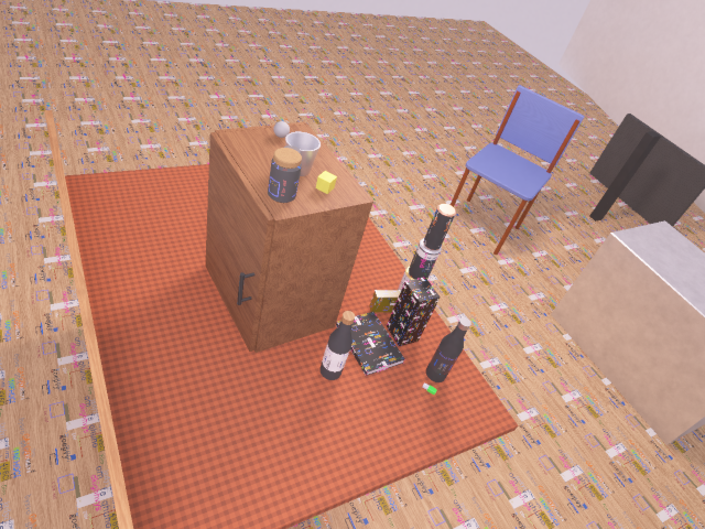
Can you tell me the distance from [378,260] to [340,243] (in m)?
0.529

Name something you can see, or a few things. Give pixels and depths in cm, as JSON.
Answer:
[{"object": "cup", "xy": [304, 143], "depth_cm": 121.3}, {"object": "jar", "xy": [284, 175], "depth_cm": 106.5}, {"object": "box", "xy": [412, 311], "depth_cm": 141.2}, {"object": "book", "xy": [372, 344], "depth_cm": 147.1}]

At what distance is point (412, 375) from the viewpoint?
144.6 cm

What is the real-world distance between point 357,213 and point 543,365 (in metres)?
1.886

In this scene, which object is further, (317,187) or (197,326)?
(197,326)

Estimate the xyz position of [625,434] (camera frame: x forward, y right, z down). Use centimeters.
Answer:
(247.4, 129.9, 81.1)

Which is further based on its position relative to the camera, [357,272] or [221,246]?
[357,272]

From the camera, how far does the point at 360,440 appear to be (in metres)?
1.271

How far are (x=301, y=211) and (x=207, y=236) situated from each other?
1.533 feet

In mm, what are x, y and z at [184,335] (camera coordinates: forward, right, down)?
(1375, -445, 188)

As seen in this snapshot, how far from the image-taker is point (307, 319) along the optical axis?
4.600 ft

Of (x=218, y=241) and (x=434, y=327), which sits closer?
(x=218, y=241)

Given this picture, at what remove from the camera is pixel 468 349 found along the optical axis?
2.642 m

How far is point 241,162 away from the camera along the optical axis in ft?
3.919

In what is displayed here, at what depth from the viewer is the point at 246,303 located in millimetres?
1312

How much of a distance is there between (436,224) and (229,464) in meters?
0.798

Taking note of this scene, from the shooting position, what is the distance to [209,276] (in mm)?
1543

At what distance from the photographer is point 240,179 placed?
1.151 metres
